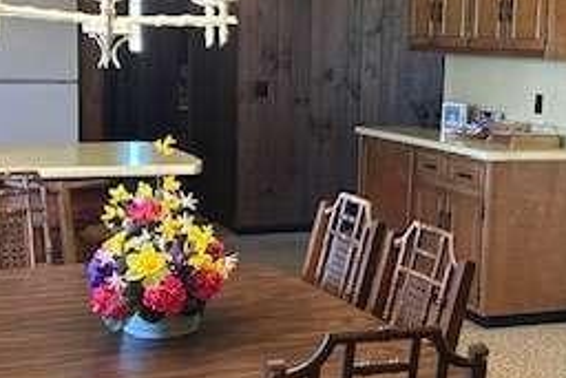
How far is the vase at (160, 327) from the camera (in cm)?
252.7
